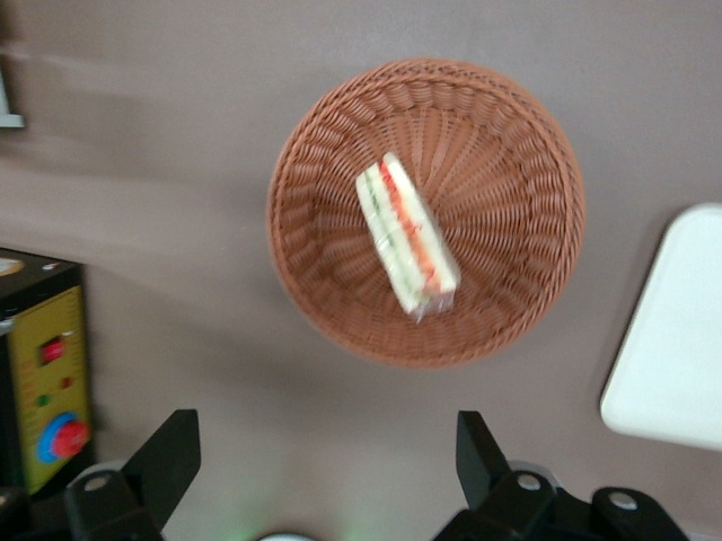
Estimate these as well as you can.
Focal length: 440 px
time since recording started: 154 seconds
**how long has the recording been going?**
154 seconds

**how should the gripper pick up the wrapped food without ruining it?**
gently, without squeezing hard

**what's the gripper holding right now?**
nothing, it's empty

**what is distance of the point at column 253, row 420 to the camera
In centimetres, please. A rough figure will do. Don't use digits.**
Fifty-seven centimetres

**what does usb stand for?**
universal serial bus

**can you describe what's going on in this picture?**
a round brown woven basket sits on a grey surface with a wrapped sandwich inside it. there's a white object with rounded corners on the right and a yellow and black box with a red button on the left. two black gripper fingers show at the bottom edge.

